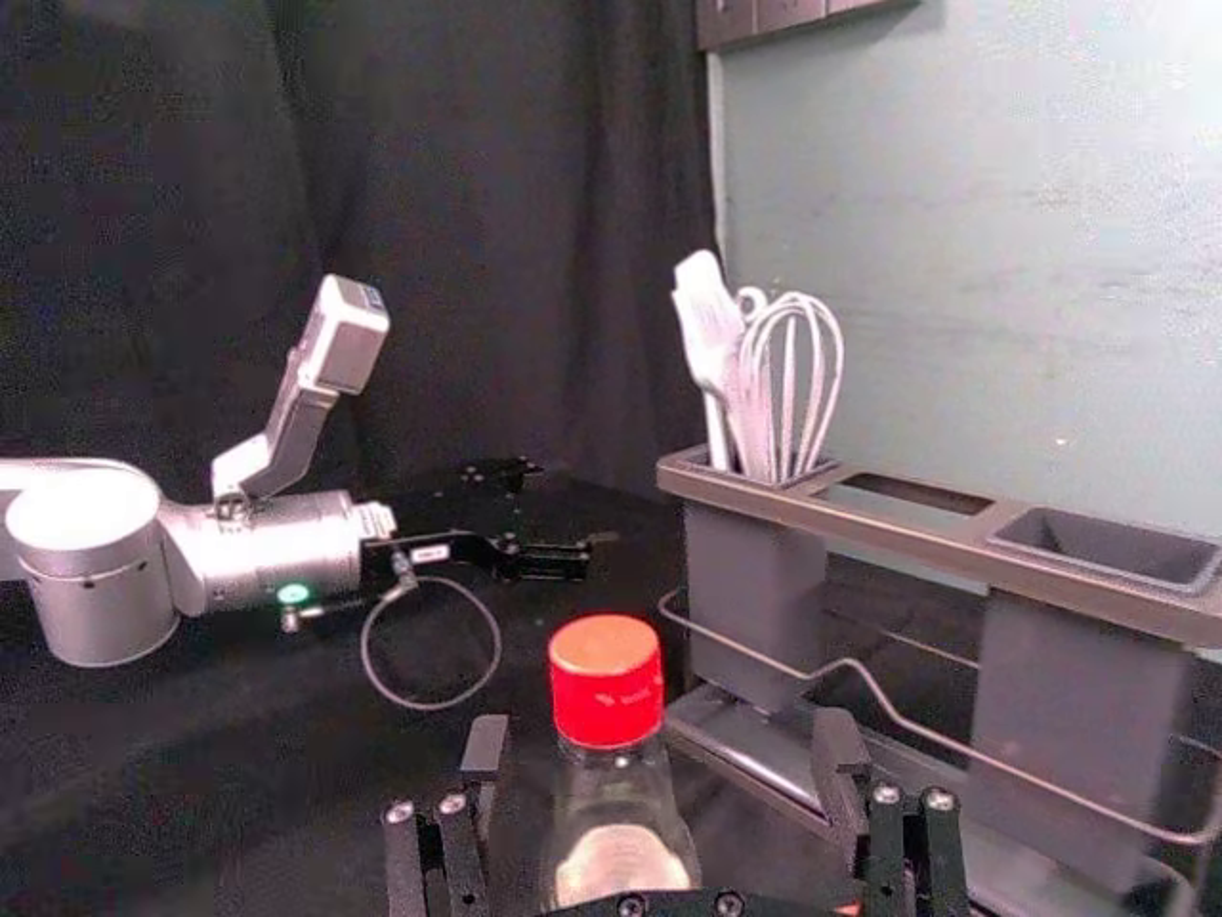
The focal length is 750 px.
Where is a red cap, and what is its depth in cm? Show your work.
Pixel: (604, 658)
Edge pixels: (601, 615), (613, 748)
Span in pixels = √((613 - 601)² + (748 - 615)²) = 134 px
Real span ≈ 3.6 cm
Depth = focal length · real span / span in pixels = 750 · 3.6 / 134 = 20.1 cm
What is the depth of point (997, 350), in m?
0.784
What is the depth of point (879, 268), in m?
0.849
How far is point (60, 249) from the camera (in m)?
0.661
